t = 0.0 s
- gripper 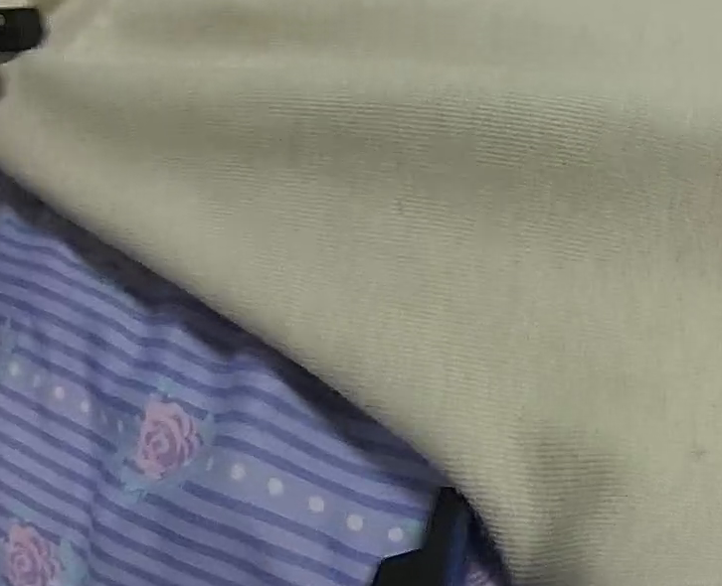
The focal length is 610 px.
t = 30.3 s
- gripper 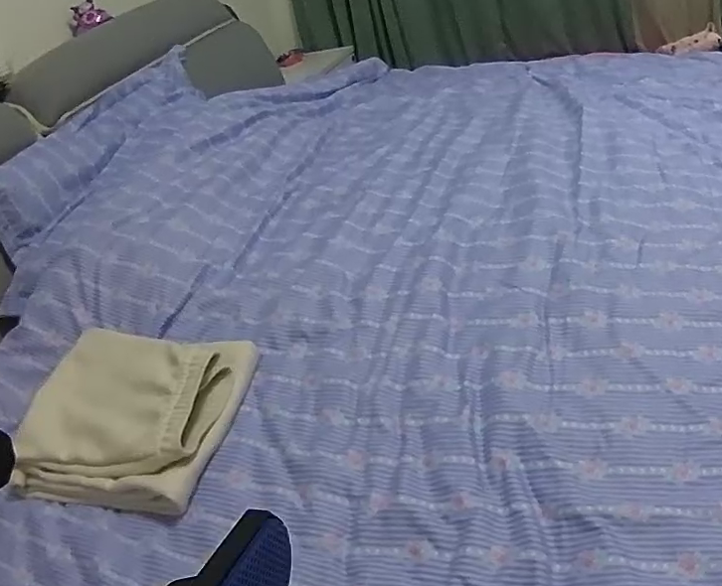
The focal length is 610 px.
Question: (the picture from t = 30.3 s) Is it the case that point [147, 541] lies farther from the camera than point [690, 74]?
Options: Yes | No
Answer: No

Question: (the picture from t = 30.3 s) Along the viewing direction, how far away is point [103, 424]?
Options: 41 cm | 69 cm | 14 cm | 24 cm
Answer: 69 cm

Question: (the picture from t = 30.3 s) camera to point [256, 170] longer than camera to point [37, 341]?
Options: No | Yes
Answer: Yes

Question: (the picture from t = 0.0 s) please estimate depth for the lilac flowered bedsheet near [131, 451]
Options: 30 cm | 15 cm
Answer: 15 cm

